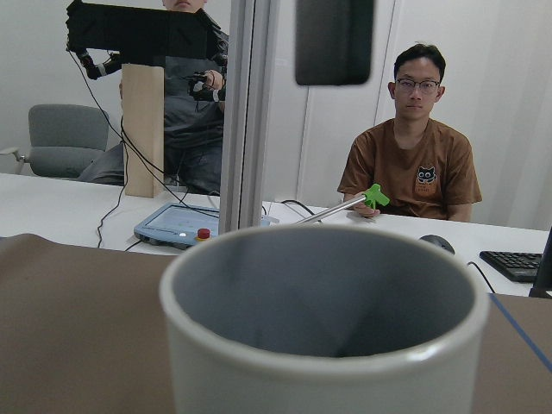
Find the difference in distance from the camera, point (x=463, y=18) versus point (x=533, y=289).
Point (x=463, y=18) sits 1501 millimetres further back.
